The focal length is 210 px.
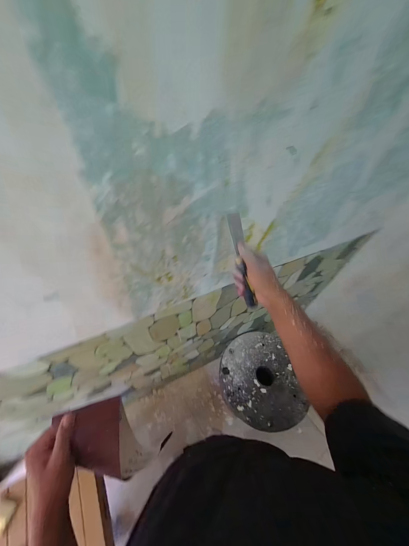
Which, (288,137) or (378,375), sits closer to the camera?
(288,137)

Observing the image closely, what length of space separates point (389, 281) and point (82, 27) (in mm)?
1482

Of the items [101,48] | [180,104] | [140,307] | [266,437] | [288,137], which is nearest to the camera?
[101,48]

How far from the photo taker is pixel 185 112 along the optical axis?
287 millimetres

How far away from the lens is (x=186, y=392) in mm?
1349

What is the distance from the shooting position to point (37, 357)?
55.4 centimetres

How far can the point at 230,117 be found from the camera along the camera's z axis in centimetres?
31.7

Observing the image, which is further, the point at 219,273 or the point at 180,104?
the point at 219,273

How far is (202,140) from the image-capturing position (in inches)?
12.75

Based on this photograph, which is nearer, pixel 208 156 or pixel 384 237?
pixel 208 156

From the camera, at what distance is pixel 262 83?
303mm

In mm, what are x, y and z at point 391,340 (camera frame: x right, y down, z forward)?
(1040, 379, 1186)

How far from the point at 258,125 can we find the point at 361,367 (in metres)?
1.603

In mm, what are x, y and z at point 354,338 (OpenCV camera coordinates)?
(981, 436, 1395)

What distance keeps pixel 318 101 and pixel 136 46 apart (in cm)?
29.7

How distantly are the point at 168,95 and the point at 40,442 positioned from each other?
519mm

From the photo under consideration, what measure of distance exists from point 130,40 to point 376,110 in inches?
18.83

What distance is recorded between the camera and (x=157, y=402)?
1291 mm

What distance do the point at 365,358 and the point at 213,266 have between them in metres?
1.362

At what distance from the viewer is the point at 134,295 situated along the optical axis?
1.757 feet

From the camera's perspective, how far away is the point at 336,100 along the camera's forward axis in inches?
14.72

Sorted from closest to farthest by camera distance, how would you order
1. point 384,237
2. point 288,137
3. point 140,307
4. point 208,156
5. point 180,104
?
point 180,104 < point 208,156 < point 288,137 < point 140,307 < point 384,237

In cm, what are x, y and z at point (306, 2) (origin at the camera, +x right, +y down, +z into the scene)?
(11.9, -31.6, 25.7)
